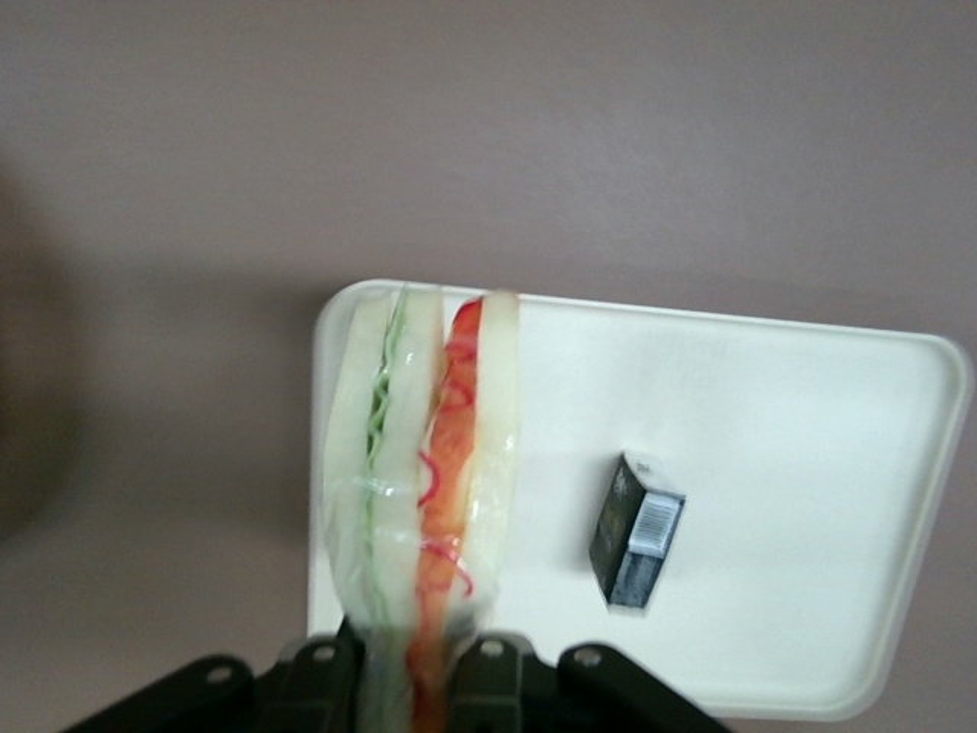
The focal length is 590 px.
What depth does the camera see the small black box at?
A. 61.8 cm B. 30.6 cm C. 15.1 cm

B.

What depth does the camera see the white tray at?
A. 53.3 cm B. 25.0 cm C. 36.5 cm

C.

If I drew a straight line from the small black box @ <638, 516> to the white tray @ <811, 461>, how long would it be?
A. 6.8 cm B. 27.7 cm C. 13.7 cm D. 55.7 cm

C.

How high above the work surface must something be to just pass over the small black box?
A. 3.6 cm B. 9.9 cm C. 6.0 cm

C.

